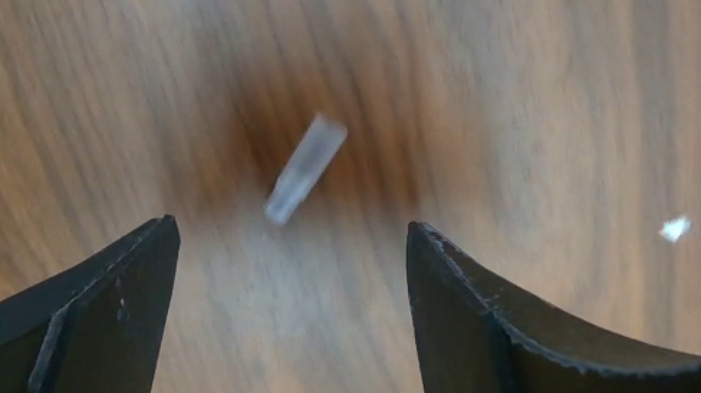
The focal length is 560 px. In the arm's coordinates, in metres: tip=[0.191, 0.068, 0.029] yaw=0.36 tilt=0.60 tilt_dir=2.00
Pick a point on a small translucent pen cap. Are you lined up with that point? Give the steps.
Small translucent pen cap: pixel (325, 135)
Spot straight below the gripper: (294, 212)
Error right in the picture ≈ 0.009 m
Error up in the picture ≈ 0.024 m
Picture right, in the arm's axes = (cos(yaw), sin(yaw)) = (cos(0.36), sin(0.36)) = (0.936, 0.352)
Picture up, in the arm's axes = (-sin(yaw), cos(yaw)) = (-0.352, 0.936)
Move = error right * picture right + error up * picture up = 0.009 * (0.936, 0.352) + 0.024 * (-0.352, 0.936) = (0.000, 0.026) m
Goal = tip + move = (0.191, 0.068) + (0.000, 0.026) = (0.191, 0.094) m
Length of the move = sqrt(0.000^2 + 0.026^2) = 0.026 m
Lined up (within 0.02 m)? 0.026 >= 0.02, so no
